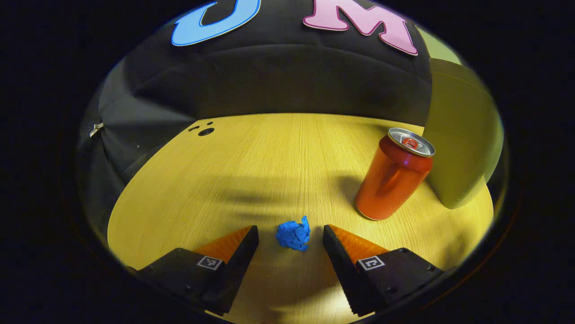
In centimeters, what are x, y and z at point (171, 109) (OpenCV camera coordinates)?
(-42.5, -23.9, 35.9)

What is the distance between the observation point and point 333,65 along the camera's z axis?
10.54 inches

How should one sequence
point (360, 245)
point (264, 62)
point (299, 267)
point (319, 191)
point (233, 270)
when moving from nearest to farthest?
point (233, 270)
point (360, 245)
point (299, 267)
point (319, 191)
point (264, 62)

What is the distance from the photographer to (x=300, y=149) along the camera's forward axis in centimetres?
27.1

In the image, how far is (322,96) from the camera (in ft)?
1.170

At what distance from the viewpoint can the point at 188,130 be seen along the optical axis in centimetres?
39.9

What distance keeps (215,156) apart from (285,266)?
24.8cm

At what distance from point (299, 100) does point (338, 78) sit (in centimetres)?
13.7

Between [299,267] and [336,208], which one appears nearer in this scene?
[299,267]

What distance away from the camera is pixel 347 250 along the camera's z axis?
8.4cm

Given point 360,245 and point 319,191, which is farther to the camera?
point 319,191

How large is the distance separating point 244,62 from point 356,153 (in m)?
0.369

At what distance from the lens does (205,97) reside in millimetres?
355

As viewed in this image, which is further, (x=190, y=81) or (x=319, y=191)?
(x=190, y=81)

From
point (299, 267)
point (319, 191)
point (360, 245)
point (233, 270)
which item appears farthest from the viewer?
point (319, 191)

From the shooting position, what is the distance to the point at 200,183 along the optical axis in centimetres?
20.3

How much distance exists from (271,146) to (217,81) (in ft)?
0.946

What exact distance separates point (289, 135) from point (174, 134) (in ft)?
1.547

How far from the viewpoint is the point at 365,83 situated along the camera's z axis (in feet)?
0.966

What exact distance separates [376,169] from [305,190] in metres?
0.100

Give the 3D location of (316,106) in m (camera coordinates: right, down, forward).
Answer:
(0.086, -0.205, 0.392)

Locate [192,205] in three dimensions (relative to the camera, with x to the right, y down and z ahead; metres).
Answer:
(-0.137, 0.064, 0.168)

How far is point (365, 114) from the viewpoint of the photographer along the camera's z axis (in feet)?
1.304
